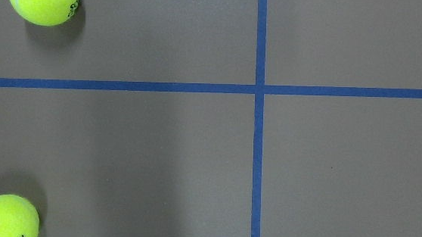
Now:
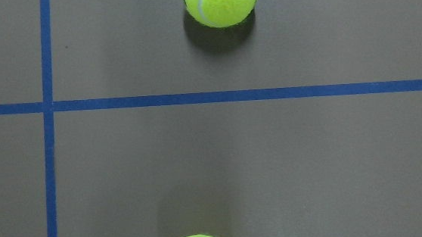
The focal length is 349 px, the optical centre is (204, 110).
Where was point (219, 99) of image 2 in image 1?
[49, 85]
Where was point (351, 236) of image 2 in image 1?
[145, 206]
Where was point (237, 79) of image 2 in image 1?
[65, 70]
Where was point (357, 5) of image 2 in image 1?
[168, 17]
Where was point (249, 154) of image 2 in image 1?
[69, 133]
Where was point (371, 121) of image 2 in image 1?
[170, 114]
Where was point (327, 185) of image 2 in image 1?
[129, 163]
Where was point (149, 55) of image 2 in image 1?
out of view
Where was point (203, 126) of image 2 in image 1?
[33, 106]
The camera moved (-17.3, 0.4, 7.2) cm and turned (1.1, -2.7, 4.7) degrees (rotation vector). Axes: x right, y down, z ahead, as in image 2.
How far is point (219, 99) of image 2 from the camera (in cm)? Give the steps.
In image 1: (49, 85)
Lens distortion: small
With the camera's turn undone = (49, 85) rotated by (-1.1, 2.7, -4.7) degrees = (67, 104)
Parallax in x = 67 - 219 = -152 px
Pixels from centre = 67 - 204 = -137 px
Depth = (focal length * move right - pixels from centre * move ahead) / parallax = (349 * (-17.3) - (-137) * 7.2) / (-152) = (-6037.7 - (-986.4)) / (-152) = -5051.3 / (-152) = 33.2 cm
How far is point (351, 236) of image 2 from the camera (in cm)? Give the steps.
In image 1: (145, 206)
Lens distortion: small
With the camera's turn undone = (145, 206) rotated by (-1.1, 2.7, -4.7) degrees = (170, 216)
Parallax in x = 170 - 351 = -181 px
Pixels from centre = 170 - 204 = -34 px
Depth = (focal length * move right - pixels from centre * move ahead) / parallax = (349 * (-17.3) - (-34) * 7.2) / (-181) = (-6037.7 - (-244.8)) / (-181) = -5792.9 / (-181) = 32.0 cm
